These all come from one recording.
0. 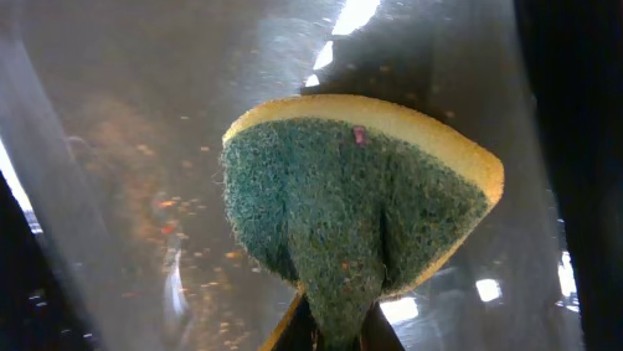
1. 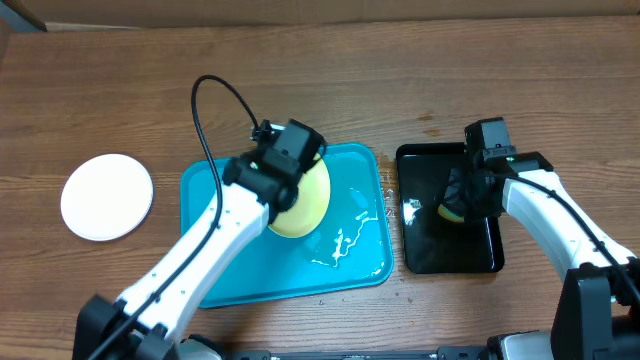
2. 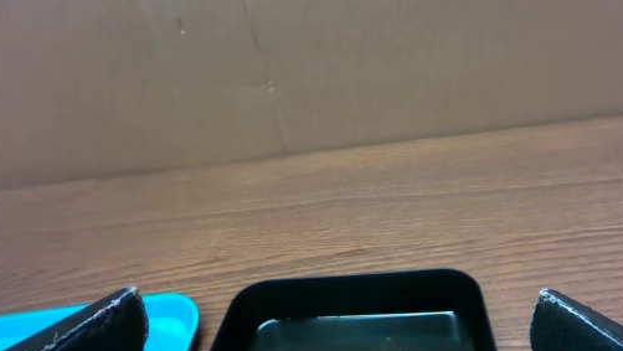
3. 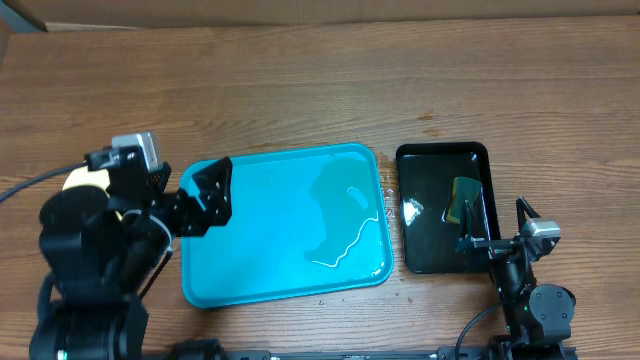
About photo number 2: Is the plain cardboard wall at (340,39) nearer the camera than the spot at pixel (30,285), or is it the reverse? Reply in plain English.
That would be the spot at pixel (30,285).
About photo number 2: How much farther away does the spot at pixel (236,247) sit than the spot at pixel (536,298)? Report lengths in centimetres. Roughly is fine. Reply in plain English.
Something like 16 cm.
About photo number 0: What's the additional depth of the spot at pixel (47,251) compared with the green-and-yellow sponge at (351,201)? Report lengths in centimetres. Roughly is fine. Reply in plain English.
Just about 7 cm.
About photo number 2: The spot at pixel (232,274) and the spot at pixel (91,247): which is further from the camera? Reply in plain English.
The spot at pixel (91,247) is further away.
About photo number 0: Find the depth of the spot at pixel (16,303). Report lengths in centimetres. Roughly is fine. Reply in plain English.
I'd estimate 14 cm.
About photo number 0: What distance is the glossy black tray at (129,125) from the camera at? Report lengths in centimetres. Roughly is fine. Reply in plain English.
It's about 14 cm away.
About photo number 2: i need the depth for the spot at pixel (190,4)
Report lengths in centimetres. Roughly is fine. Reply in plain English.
That's 57 cm.
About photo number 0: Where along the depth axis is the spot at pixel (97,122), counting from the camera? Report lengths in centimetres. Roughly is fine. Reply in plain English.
I'd say 14 cm.
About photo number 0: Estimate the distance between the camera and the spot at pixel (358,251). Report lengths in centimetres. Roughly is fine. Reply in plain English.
The camera is 8 cm from the spot at pixel (358,251).
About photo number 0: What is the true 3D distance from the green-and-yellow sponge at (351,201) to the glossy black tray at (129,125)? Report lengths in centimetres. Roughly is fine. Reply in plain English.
Somewhere around 9 cm.
